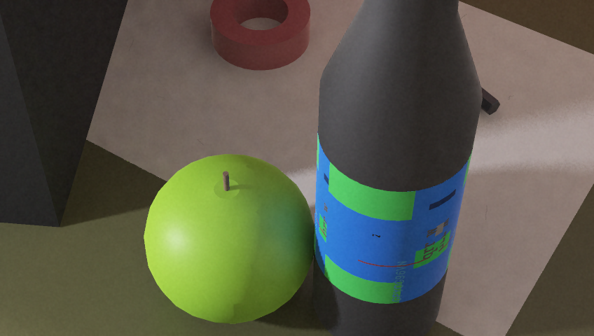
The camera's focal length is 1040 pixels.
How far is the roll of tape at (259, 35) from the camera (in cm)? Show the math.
Physical size: about 5.5 cm
Opposite edges: (211, 35), (309, 35)
Size in the image = 309 - 211 = 98 px
Distance from the camera = focal length * physical size / size in the image = 1040 * 5.5 / 98 = 58.4 cm
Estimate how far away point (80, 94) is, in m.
0.533
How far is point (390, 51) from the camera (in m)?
0.347
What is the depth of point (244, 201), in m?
0.437
